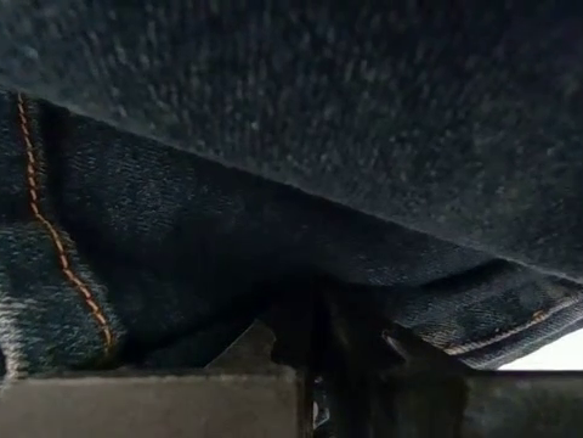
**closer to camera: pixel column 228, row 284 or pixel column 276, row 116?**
pixel column 276, row 116

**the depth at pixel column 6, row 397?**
around 35 mm

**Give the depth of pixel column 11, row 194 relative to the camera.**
around 80 mm

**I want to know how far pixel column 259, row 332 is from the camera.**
around 70 mm

